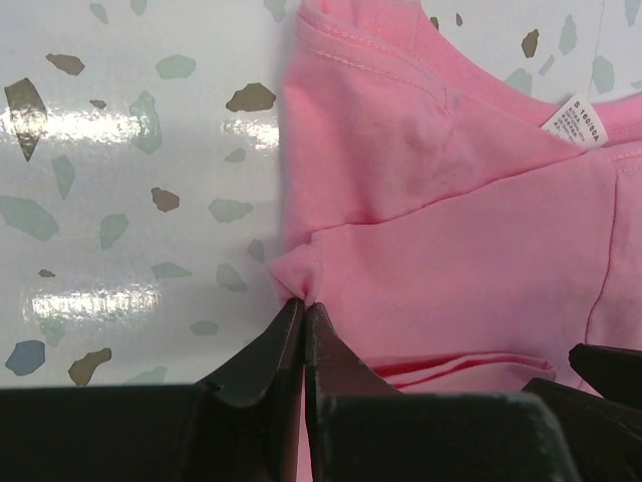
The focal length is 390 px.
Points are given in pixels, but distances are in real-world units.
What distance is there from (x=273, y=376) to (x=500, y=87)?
0.548ft

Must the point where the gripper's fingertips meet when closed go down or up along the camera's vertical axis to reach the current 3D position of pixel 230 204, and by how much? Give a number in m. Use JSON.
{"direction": "up", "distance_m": 0.041}

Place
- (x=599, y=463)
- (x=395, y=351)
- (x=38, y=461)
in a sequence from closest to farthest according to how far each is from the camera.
1. (x=38, y=461)
2. (x=599, y=463)
3. (x=395, y=351)

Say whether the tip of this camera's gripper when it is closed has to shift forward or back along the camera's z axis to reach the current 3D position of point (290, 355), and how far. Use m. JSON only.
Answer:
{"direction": "back", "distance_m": 0.056}

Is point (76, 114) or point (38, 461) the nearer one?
point (38, 461)

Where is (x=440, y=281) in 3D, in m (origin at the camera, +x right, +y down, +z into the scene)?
(0.053, 0.017, 0.182)

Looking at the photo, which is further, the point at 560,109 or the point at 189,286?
the point at 560,109

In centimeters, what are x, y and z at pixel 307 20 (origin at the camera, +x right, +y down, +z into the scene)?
(-0.7, -7.7, 13.3)

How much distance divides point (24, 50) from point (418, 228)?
0.527 ft

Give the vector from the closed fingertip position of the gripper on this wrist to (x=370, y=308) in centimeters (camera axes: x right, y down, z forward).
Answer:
(2.7, 0.4, 2.5)

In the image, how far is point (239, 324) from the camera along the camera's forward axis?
0.171m

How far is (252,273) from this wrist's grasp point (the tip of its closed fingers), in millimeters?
33

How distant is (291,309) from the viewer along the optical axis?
0.130m

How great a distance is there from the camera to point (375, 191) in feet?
0.527

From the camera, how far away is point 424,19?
164 millimetres

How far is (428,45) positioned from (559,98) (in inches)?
2.99

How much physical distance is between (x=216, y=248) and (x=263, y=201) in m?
0.028

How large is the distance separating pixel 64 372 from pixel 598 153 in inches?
10.10

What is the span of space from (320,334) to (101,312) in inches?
3.98

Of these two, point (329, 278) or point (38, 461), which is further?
point (329, 278)

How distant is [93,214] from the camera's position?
0.483ft

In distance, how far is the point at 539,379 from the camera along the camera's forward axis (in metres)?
0.161

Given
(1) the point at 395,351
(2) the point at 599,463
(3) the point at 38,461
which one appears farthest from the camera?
(1) the point at 395,351

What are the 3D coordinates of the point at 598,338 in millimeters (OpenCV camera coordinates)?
(147, 51, 210)

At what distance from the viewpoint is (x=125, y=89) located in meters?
0.142

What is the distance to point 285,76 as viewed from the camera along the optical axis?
14.6 cm

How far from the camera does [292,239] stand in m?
0.162
